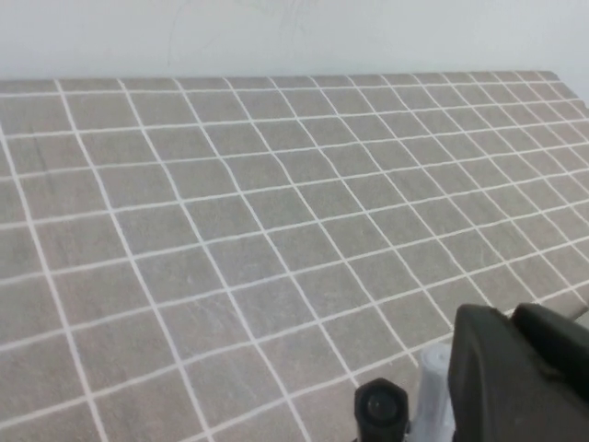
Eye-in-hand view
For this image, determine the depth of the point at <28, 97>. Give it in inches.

15.9 inches or so.

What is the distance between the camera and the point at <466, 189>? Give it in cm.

About 50.6 centimetres.

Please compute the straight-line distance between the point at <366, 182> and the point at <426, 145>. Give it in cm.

I'd say 10.4 centimetres.

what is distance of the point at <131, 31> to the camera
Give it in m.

0.433 metres from the camera.

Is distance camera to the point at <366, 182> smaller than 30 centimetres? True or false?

False.

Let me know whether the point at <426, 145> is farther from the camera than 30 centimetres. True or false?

True.

